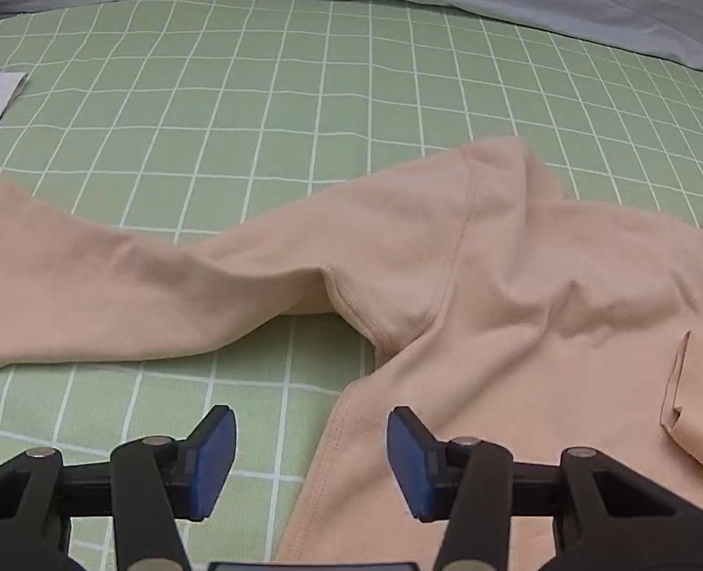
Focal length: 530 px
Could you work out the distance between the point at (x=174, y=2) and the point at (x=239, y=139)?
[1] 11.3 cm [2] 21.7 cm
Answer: [2] 21.7 cm
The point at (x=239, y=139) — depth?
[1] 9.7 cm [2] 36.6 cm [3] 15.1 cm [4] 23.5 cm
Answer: [2] 36.6 cm
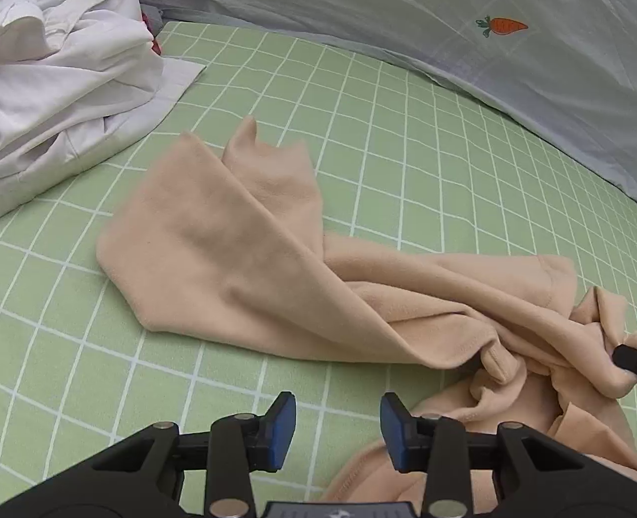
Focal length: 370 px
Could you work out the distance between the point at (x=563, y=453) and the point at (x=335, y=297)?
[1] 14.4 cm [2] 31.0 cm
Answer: [1] 14.4 cm
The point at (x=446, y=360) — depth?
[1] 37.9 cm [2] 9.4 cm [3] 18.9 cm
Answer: [3] 18.9 cm
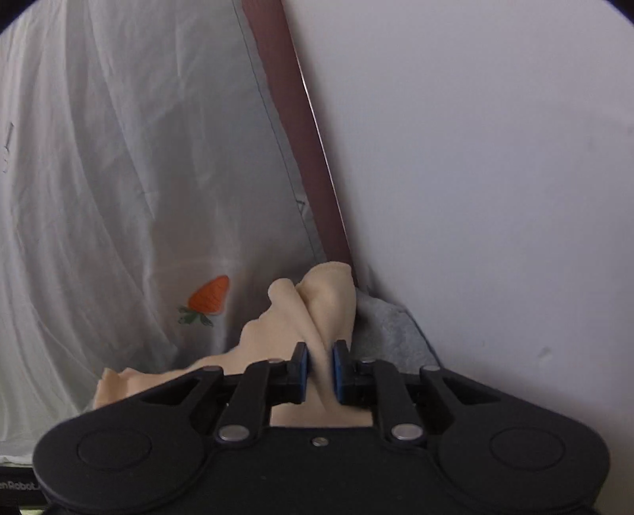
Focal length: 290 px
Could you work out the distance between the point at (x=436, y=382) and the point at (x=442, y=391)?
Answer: 0.6 cm
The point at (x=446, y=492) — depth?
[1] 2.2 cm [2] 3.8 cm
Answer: [2] 3.8 cm
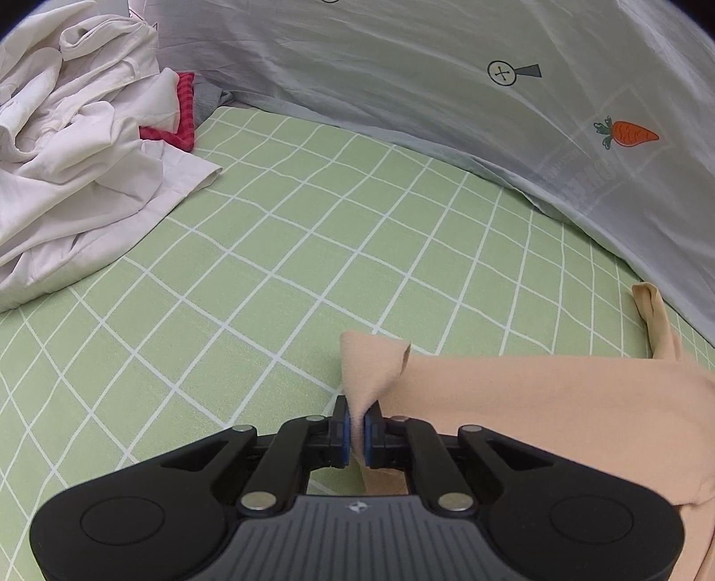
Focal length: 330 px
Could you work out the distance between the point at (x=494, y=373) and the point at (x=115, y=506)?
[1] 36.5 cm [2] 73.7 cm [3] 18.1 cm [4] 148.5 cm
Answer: [3] 18.1 cm
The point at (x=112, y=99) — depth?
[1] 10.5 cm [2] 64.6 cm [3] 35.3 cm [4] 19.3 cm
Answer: [4] 19.3 cm
